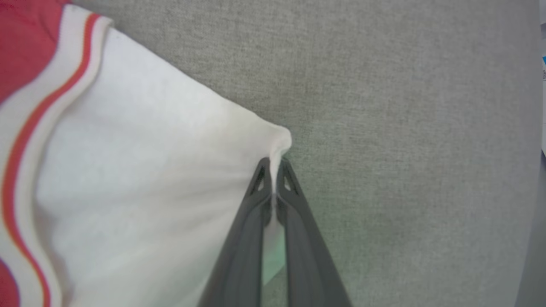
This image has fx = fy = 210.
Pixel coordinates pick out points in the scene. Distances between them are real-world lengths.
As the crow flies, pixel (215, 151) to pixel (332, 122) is 6.4 centimetres.
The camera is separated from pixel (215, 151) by 9.9 centimetres.
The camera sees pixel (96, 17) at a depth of 8.7 centimetres.
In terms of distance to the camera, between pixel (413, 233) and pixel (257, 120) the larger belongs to pixel (413, 233).
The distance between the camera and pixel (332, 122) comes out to 11.5 centimetres.
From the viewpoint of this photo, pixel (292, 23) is 10.9 centimetres away.
